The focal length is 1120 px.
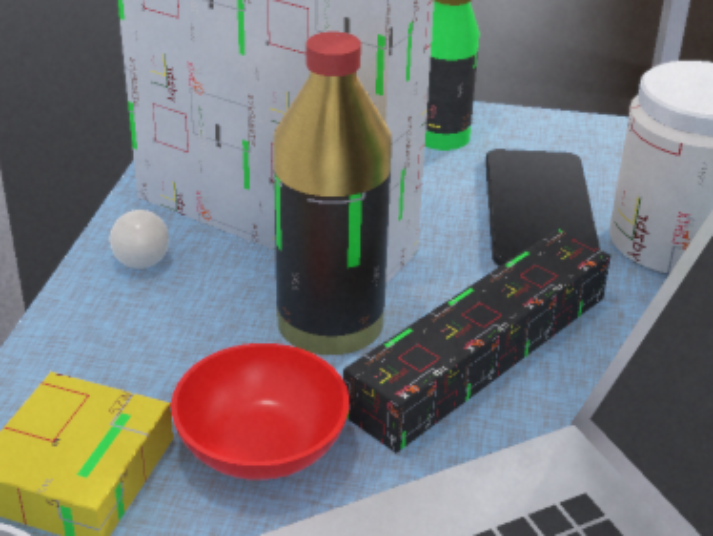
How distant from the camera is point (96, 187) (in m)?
2.193

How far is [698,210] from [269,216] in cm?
28.1

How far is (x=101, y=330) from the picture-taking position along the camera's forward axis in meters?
0.704

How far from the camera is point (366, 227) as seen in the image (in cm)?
64.4

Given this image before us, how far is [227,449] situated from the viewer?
0.619 metres

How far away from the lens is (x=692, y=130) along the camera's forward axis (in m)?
0.700

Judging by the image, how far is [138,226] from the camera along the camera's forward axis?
0.734 m

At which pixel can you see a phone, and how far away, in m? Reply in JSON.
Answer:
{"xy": [536, 199], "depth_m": 0.826}

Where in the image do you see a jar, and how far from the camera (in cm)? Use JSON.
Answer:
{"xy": [683, 155], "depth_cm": 70.8}

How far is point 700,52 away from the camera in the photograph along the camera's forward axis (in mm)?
2755

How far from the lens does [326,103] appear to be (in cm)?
60.8

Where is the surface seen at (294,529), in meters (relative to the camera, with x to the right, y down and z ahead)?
(-0.031, 0.130, 0.565)

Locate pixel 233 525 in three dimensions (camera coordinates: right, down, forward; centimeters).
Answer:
(-6.3, 13.2, 58.1)

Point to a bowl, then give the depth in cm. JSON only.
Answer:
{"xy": [260, 409], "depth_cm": 64.5}

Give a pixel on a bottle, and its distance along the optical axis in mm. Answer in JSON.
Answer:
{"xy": [452, 63], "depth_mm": 853}

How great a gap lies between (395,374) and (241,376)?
92 millimetres

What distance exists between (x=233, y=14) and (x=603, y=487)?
0.353 m
